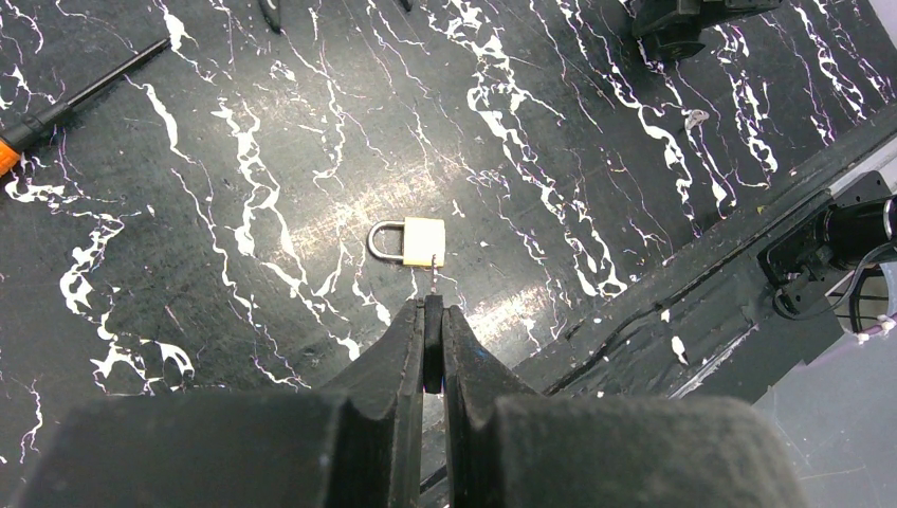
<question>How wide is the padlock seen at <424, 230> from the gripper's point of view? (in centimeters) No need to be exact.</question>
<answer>4cm</answer>
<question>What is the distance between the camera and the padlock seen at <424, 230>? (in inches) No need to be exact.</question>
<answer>14in</answer>
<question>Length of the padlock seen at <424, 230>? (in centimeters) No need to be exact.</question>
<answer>6cm</answer>
